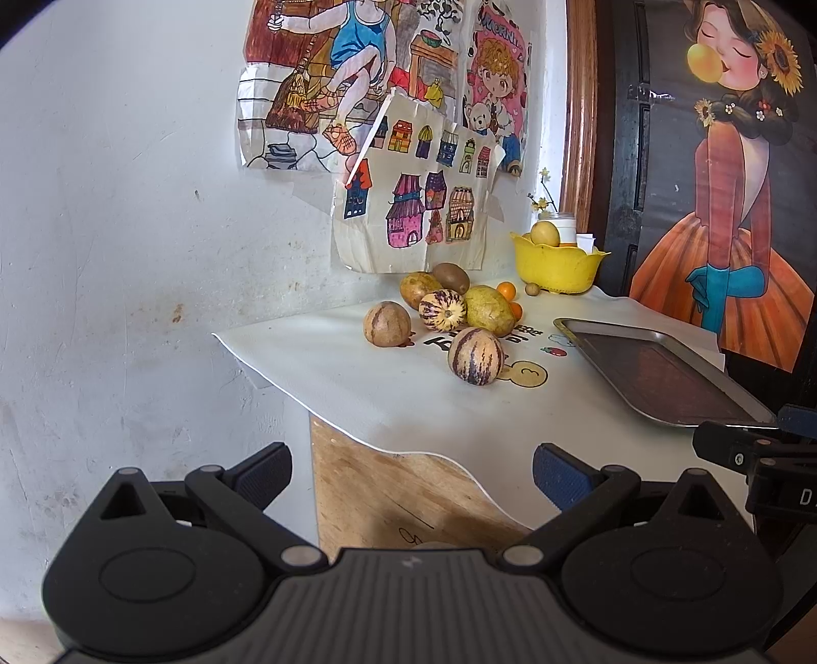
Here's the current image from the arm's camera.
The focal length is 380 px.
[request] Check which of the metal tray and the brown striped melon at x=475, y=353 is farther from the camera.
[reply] the metal tray
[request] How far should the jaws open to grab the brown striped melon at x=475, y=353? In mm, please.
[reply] ~48 millimetres
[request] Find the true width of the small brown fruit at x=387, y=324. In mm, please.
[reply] ~46 millimetres
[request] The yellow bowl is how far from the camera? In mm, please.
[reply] ~684 millimetres
